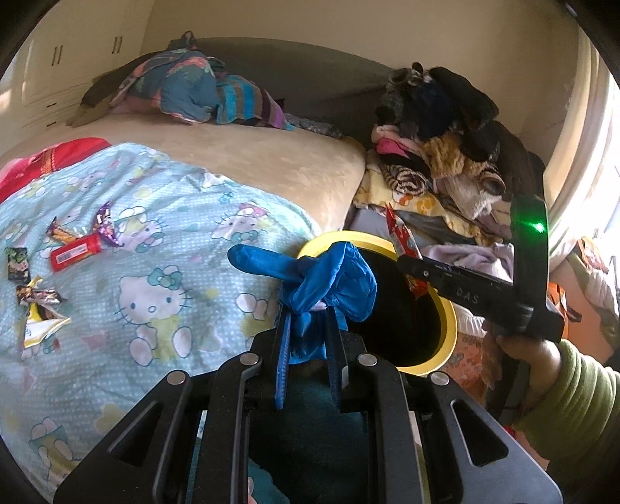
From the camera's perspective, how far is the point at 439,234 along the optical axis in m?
0.976

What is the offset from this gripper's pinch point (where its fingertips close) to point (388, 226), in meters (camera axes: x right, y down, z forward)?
(0.089, -0.066, 0.120)

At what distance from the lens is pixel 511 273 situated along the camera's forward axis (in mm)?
587

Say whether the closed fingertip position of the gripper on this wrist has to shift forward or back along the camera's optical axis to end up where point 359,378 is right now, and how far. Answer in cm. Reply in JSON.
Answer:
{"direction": "back", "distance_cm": 5.9}

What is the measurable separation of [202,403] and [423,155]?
3.632 ft

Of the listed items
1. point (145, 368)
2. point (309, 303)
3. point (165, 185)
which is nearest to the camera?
point (309, 303)

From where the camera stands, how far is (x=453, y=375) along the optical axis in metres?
0.641

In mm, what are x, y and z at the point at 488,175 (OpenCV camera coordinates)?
(736, -325, 723)

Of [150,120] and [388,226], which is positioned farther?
[150,120]

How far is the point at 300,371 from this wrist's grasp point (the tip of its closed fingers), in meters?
0.142

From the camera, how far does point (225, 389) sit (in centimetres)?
6.1

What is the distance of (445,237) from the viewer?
973mm

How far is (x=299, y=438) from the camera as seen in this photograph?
163 mm

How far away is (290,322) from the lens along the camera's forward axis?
0.106 m

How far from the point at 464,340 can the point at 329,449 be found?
64.9 centimetres

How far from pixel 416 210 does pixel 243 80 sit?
112.8 centimetres

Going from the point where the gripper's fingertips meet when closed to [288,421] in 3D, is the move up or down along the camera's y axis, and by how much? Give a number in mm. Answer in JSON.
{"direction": "down", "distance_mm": 116}

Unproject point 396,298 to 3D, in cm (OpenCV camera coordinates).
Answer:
(16.9, 8.3, 42.6)

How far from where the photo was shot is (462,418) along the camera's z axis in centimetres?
4.8

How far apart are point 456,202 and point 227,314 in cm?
100.9

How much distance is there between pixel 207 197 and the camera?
38.5 cm

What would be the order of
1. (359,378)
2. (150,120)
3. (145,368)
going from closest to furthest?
(359,378) < (145,368) < (150,120)

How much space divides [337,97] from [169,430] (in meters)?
1.644

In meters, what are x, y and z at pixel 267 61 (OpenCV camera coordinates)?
(-0.292, -1.379, 1.255)

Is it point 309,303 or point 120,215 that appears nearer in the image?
point 309,303

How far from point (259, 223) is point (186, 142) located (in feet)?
1.893
